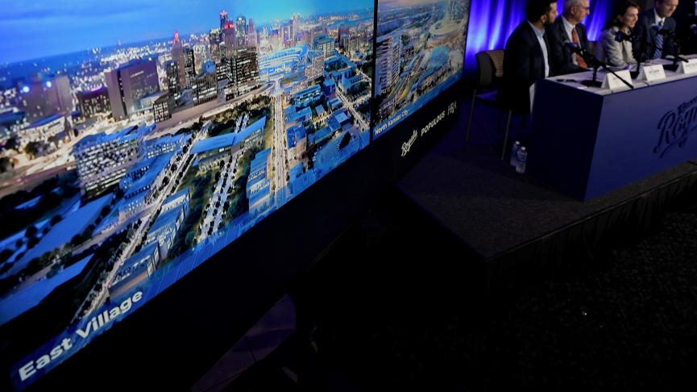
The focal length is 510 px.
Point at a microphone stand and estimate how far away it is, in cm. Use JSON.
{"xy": [596, 68], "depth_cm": 313.2}
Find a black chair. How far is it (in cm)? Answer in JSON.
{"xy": [488, 87], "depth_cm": 435.8}
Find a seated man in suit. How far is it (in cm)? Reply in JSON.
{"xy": [528, 53], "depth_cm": 360.2}
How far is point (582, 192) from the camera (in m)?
3.153
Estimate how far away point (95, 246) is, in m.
1.168
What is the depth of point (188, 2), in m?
1.245
